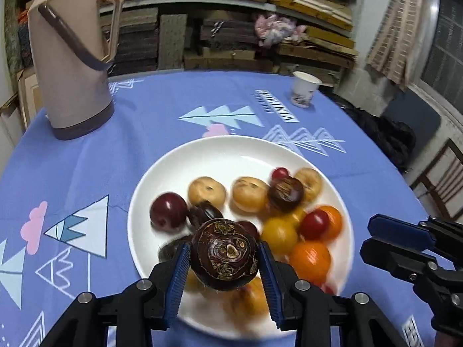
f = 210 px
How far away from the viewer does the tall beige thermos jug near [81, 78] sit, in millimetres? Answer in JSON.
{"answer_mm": 255}

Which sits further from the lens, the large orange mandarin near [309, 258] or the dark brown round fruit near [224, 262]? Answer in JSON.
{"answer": "large orange mandarin"}

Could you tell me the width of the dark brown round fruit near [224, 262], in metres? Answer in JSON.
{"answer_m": 0.037}

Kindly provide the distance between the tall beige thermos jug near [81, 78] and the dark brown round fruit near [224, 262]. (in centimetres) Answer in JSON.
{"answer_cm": 38.3}

